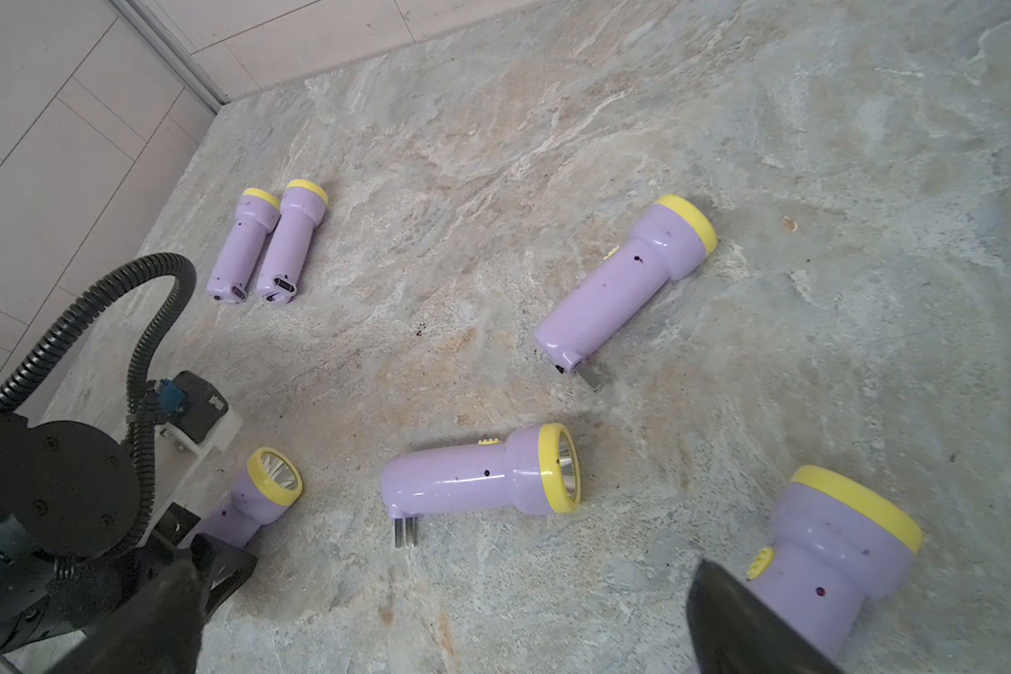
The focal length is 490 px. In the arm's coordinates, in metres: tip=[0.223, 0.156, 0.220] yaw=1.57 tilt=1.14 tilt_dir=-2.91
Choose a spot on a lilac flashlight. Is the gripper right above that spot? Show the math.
Lilac flashlight: pixel (839, 555)
Going straight down, the gripper lands at: (632, 648)
Gap right in the picture: about 0.093 m
Gap up in the picture: about 0.026 m
Picture right, in the arm's axes = (cos(yaw), sin(yaw)) = (cos(1.57), sin(1.57)) = (0.001, 1.000)
Picture up, in the arm's axes = (-sin(yaw), cos(yaw)) = (-1.000, 0.001)
Move = gap right * picture right + gap up * picture up = 0.093 * (0.001, 1.000) + 0.026 * (-1.000, 0.001) = (-0.026, 0.093) m
Goal = tip + move = (0.223, 0.156) + (-0.026, 0.093) = (0.197, 0.249) m
Distance to move = sqrt((-0.026)^2 + 0.093^2) = 0.097 m
Lined up (within 0.02 m)? 0.097 >= 0.02, so no
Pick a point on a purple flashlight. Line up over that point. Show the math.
Purple flashlight: pixel (667, 245)
Going straight down, the gripper lands at: (632, 648)
Gap right in the picture: about 0.069 m
Gap up in the picture: about 0.190 m
Picture right, in the arm's axes = (cos(yaw), sin(yaw)) = (cos(1.57), sin(1.57)) = (0.001, 1.000)
Picture up, in the arm's axes = (-sin(yaw), cos(yaw)) = (-1.000, 0.001)
Move = gap right * picture right + gap up * picture up = 0.069 * (0.001, 1.000) + 0.190 * (-1.000, 0.001) = (-0.190, 0.069) m
Goal = tip + move = (0.223, 0.156) + (-0.190, 0.069) = (0.033, 0.225) m
Distance to move = sqrt((-0.190)^2 + 0.069^2) = 0.202 m
Lined up to begin with (within 0.02 m)? 0.202 >= 0.02, so no
